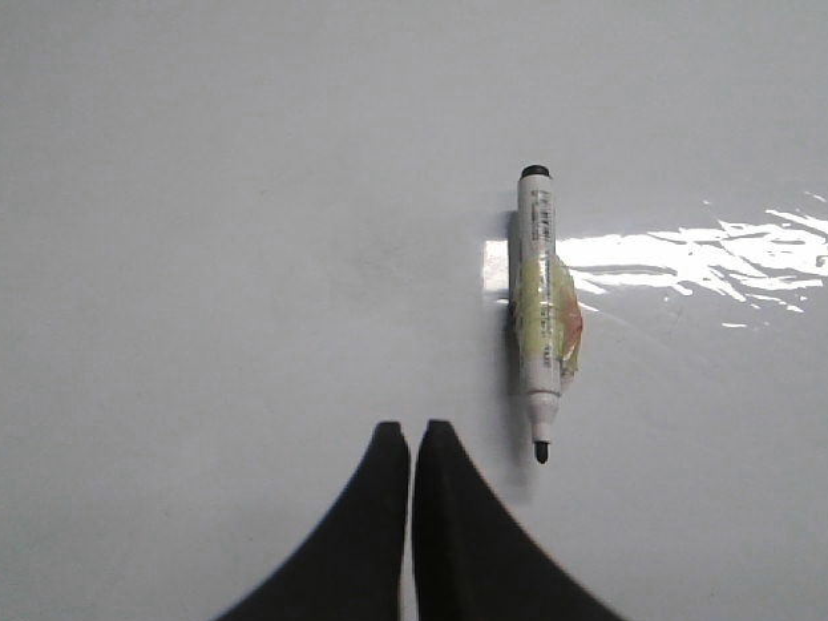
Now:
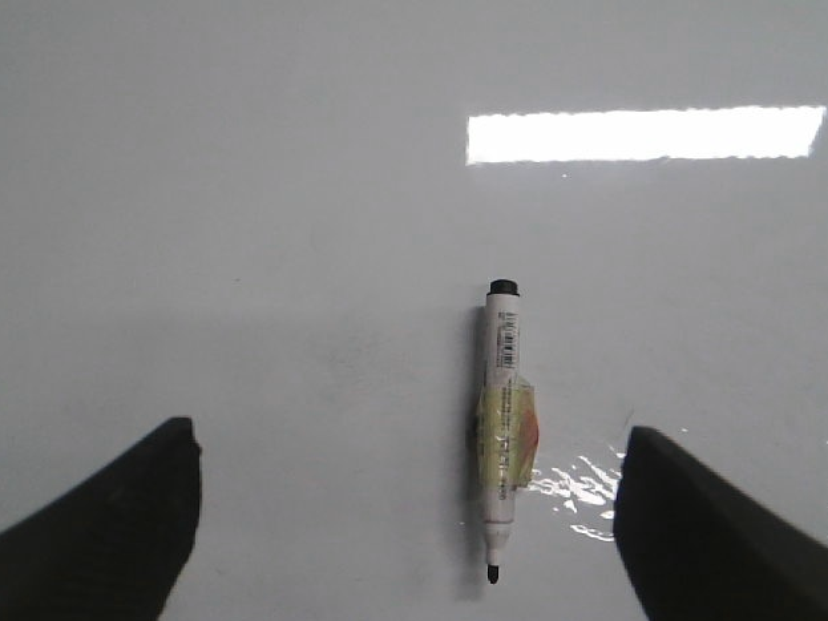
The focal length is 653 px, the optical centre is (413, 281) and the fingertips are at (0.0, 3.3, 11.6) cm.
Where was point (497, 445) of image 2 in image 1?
[538, 313]
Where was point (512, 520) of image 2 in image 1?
[559, 394]
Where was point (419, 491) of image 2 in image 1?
[453, 387]
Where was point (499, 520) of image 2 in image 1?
[544, 389]
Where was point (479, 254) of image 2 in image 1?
[508, 154]
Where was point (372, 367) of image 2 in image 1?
[400, 267]
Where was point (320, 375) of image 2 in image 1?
[345, 276]
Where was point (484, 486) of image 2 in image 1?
[525, 357]
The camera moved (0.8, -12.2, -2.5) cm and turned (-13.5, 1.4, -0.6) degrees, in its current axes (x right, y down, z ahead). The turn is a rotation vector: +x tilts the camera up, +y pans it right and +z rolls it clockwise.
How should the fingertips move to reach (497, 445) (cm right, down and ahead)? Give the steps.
In image 1: (538, 313)
Lens distortion: small
Without the rotation = (538, 313) rotated by (13.5, -1.4, 0.6) degrees = (524, 159)
Disparity in y = 159 − 445 = -286 px
Pixels from centre = 159 − 281 = -122 px
Depth = (focal length × move down − pixels from centre × move ahead) ÷ disparity = (653 × (-12.2) − (-122) × (-2.5)) ÷ (-286) = (-7966.6 − 305) ÷ (-286) = -8271.6 ÷ (-286) = 28.9 cm
Right of the camera = (x − centre x) × depth ÷ focal length = (497 − 413) × 28.9 ÷ 653 = 3.7 cm
Down from the camera = (y − centre y) × depth ÷ focal length = (445 − 281) × 28.9 ÷ 653 = 7.3 cm
From the fingertips = (right, down, depth) − fingertips = (3.7, 7.3, 28.9) − (0.0, 3.3, 11.6) = (3.7, 4.0, 17.3) cm
Between the fingers? no
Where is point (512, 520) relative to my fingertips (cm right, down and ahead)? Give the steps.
In image 1: (559, 394)
Lens distortion: small
Without the rotation = (559, 394) rotated by (13.5, -1.4, 0.6) degrees = (540, 240)
Disparity in y = 240 − 520 = -280 px
Pixels from centre = 240 − 281 = -41 px
Depth = (focal length × move down − pixels from centre × move ahead) ÷ disparity = (653 × (-12.2) − (-41) × (-2.5)) ÷ (-280) = (-7966.6 − 102.5) ÷ (-280) = -8069.1 ÷ (-280) = 28.8 cm
Right of the camera ≈ 4.3 cm
Down from the camera ≈ 10.4 cm
From the fingertips = (right, down, depth) − fingertips = (4.3, 10.4, 28.8) − (0.0, 3.3, 11.6) = (4.3, 7.1, 17.2) cm
Between the fingers? no
